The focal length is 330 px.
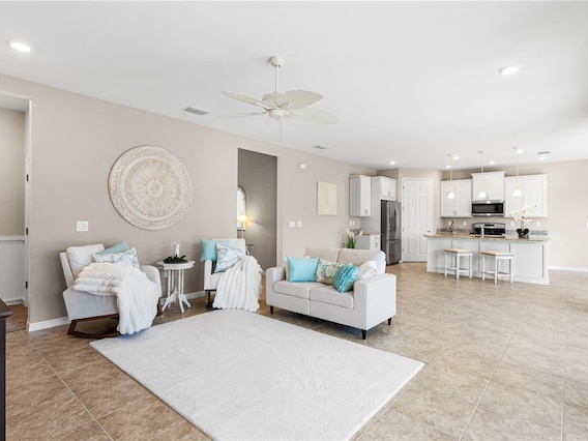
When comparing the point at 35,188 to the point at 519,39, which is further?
the point at 35,188

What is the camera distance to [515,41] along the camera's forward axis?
2.65m

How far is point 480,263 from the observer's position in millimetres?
6871

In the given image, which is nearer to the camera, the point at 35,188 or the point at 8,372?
the point at 8,372

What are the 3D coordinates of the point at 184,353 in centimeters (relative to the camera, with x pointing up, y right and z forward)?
(-123, -101, 300)

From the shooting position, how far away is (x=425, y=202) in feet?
30.5

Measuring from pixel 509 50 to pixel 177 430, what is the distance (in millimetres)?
3814

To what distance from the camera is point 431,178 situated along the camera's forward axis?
9.31 metres

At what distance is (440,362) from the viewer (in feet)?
9.39

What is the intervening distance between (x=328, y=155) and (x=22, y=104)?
5.45 metres

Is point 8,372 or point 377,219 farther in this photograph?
point 377,219

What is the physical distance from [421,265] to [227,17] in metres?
7.91

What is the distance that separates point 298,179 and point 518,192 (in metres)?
4.73

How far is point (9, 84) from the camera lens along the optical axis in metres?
3.48

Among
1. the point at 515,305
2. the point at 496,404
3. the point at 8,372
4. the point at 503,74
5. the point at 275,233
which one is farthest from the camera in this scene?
the point at 275,233

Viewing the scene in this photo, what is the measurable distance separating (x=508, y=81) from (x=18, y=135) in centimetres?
624

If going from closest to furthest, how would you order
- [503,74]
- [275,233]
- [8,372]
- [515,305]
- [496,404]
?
[496,404], [8,372], [503,74], [515,305], [275,233]

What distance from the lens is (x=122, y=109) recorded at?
14.1ft

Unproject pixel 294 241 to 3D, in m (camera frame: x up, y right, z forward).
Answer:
(-0.45, 0.01, 6.91)

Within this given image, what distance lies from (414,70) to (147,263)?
4068 mm

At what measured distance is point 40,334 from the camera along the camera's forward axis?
3487mm

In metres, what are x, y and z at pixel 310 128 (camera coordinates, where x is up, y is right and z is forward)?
(1.50, 0.26, 5.32)

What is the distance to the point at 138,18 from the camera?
2.41 meters
